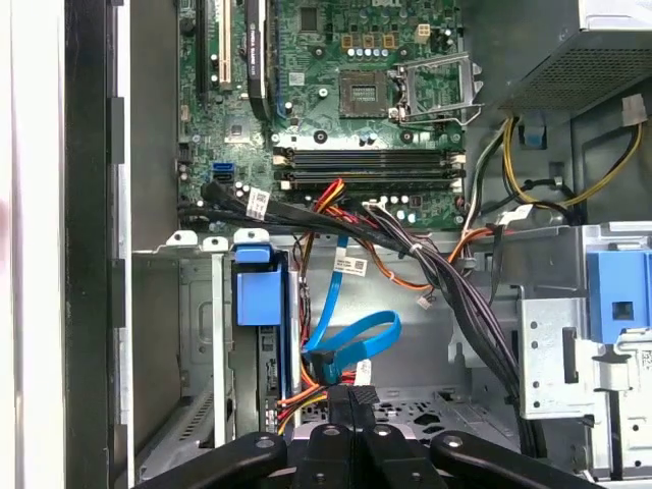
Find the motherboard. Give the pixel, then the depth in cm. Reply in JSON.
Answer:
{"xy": [337, 101], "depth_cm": 34.9}

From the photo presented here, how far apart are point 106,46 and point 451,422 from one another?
1.049 ft

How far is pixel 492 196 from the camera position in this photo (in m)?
0.362

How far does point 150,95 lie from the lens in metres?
0.267

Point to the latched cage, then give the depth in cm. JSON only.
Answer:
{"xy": [600, 335], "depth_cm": 19.7}

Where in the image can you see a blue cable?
(358, 341)

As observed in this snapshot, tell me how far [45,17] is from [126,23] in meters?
0.244

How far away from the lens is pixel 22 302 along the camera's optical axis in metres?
0.348

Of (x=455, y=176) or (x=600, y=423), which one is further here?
(x=455, y=176)

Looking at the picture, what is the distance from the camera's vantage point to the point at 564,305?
204 mm

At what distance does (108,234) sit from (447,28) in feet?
1.083

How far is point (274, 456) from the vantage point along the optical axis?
0.103m

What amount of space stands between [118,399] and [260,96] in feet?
0.671

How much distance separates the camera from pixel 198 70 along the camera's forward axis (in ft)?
1.110

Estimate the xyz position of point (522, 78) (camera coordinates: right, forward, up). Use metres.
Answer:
(0.136, 0.273, 0.116)

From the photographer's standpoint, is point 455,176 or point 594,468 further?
point 455,176

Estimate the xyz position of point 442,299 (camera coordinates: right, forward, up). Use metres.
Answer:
(0.107, 0.362, -0.045)

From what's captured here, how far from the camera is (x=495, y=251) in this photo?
0.278m

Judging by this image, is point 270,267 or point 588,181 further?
point 588,181

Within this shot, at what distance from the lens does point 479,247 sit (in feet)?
1.051
